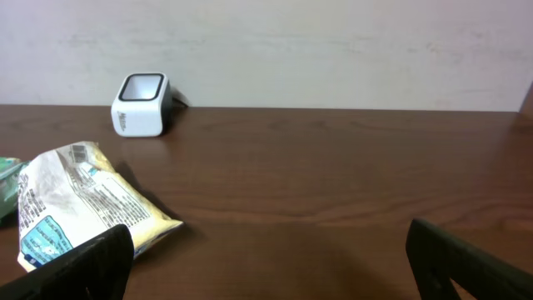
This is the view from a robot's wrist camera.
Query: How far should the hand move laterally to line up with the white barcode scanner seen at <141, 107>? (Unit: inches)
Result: left: 8.4
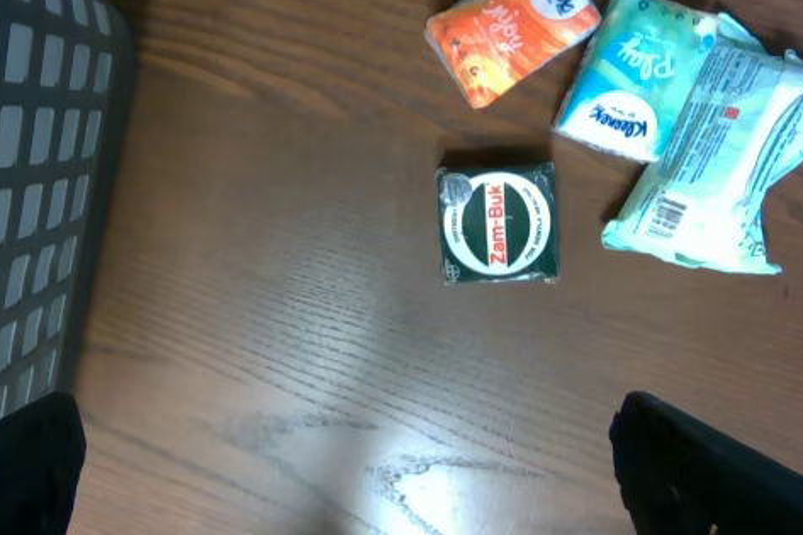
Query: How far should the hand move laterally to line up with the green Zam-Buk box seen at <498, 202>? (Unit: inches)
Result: right: 3.2
